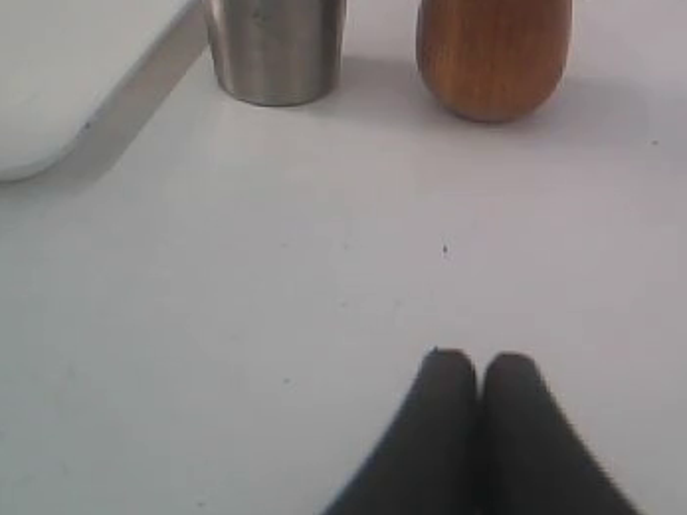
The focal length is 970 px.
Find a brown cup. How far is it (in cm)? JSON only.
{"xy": [495, 14], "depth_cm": 44.7}
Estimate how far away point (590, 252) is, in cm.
41.5
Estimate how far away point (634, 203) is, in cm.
44.8
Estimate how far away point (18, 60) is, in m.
0.50
